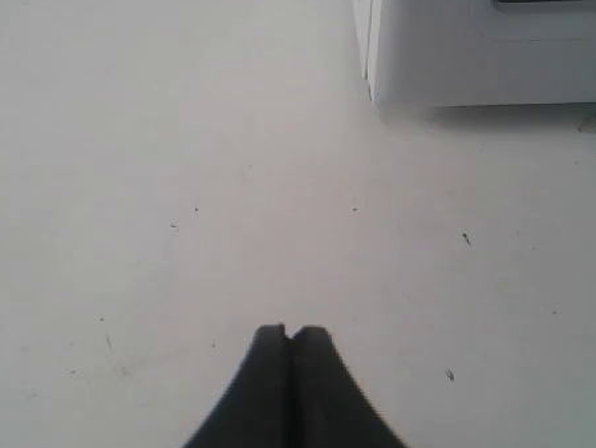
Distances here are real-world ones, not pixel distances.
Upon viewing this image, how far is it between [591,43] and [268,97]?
177mm

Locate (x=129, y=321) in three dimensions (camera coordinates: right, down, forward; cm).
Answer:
(-7.1, 4.0, 27.4)

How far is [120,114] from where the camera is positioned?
380mm

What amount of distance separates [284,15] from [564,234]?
0.26 meters

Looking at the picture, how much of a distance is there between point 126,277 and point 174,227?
3.5 centimetres

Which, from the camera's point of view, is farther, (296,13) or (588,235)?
(296,13)

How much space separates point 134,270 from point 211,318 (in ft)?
0.15

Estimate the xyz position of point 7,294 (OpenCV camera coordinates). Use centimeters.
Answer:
(-12.6, 3.0, 28.4)

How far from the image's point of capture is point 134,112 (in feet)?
1.25

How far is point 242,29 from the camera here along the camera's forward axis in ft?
1.49

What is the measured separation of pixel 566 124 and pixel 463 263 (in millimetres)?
133

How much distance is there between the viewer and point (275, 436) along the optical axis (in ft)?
0.27

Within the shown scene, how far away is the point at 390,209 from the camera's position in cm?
32.5

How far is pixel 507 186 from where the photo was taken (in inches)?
13.32

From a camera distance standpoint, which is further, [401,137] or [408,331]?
[401,137]

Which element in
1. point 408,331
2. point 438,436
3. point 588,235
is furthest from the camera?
point 588,235

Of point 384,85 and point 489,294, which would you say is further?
point 384,85

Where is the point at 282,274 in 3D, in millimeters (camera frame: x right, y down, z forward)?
(-7, 23, 293)

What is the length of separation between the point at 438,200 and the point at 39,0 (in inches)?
13.47

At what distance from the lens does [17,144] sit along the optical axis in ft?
1.18

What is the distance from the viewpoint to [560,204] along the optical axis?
32.9cm

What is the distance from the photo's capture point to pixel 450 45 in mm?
325

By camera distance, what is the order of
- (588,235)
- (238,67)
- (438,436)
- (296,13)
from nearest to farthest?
1. (438,436)
2. (588,235)
3. (238,67)
4. (296,13)
